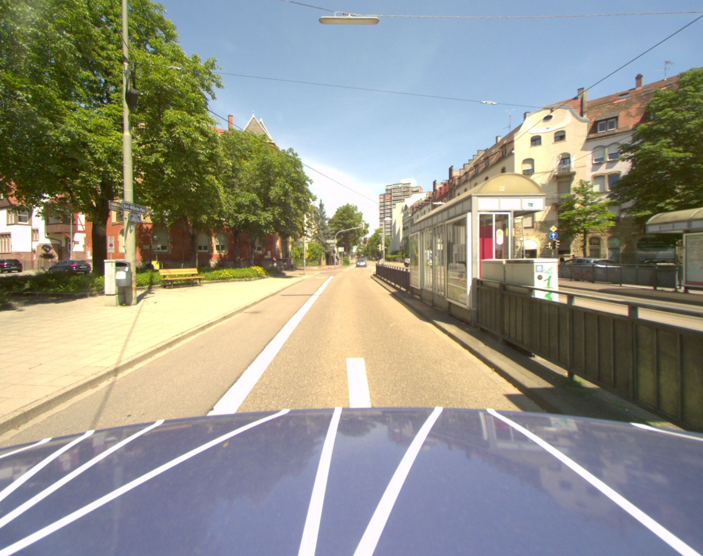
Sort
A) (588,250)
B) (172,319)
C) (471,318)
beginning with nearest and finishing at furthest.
(471,318) < (172,319) < (588,250)

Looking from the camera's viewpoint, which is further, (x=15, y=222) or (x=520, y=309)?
(x=15, y=222)

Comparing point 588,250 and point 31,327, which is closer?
point 31,327

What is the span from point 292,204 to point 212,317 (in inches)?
549

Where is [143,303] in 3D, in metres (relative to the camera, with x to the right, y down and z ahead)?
(-6.97, 0.83, 9.69)

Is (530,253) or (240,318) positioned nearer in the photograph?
(240,318)

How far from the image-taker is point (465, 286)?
19.5ft

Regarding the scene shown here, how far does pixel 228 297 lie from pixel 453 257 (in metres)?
9.14

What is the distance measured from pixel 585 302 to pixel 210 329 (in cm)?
1212

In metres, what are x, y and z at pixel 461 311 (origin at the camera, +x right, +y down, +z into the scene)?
(2.17, 0.65, 6.09)

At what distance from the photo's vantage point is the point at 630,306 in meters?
10.0

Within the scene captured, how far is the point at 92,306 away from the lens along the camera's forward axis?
8812mm

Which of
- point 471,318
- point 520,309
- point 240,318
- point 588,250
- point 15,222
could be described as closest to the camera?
point 520,309

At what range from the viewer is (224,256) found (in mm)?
35744

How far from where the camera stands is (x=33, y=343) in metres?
5.26

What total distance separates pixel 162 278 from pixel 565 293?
17.3m

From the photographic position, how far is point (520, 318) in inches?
169

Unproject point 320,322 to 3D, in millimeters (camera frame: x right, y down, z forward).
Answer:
(-803, 1123, 7654)

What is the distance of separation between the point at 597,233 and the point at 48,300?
46.6m

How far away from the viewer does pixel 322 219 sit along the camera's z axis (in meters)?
57.1

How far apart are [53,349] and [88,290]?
6815 millimetres

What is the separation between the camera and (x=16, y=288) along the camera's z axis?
436 inches

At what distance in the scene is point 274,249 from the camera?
128 feet
